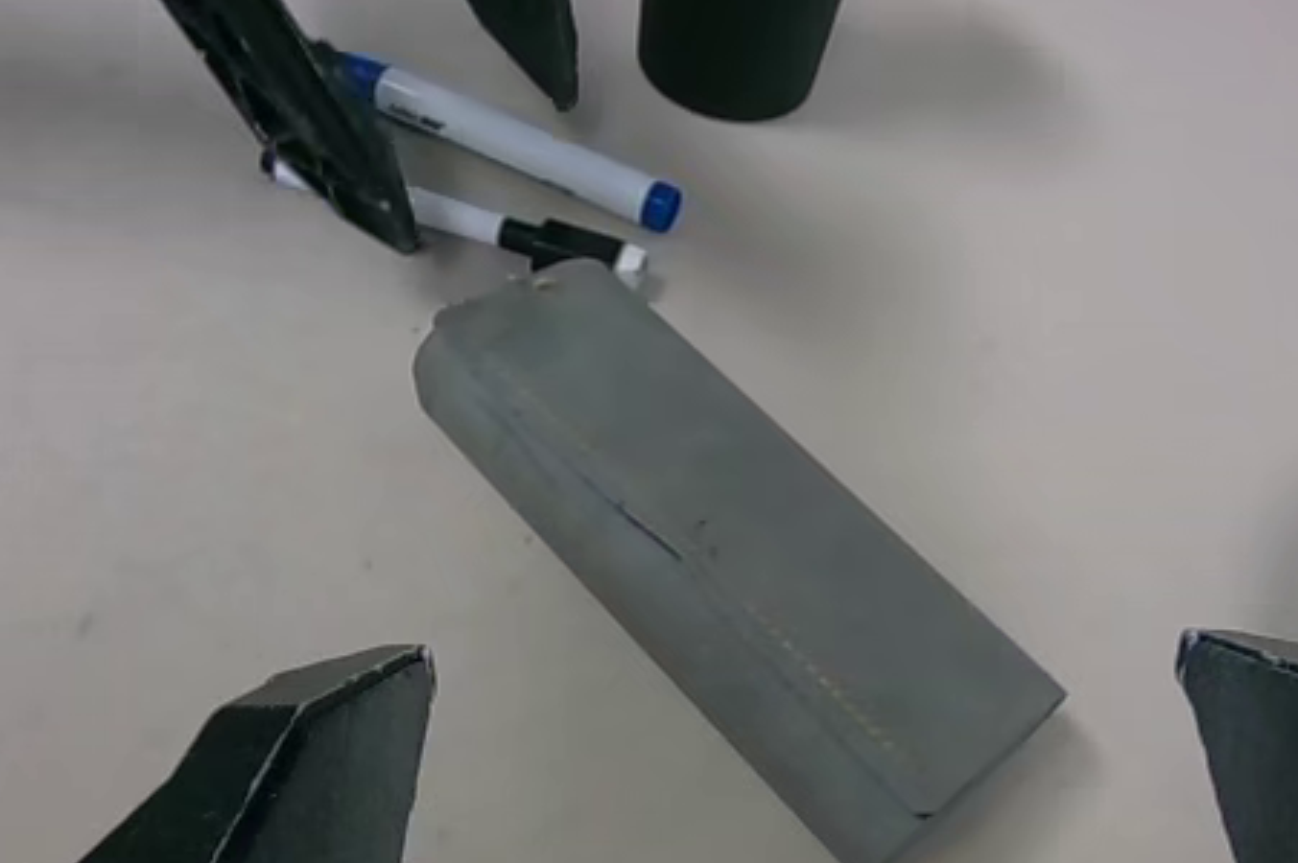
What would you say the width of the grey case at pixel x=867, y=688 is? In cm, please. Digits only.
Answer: 5.5
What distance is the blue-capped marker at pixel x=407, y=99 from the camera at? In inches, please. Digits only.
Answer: 12.2
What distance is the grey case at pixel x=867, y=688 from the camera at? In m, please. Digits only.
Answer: 0.217
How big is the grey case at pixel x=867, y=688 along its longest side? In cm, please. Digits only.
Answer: 14.9
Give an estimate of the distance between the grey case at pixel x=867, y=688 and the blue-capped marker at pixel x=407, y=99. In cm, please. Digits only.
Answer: 21.0
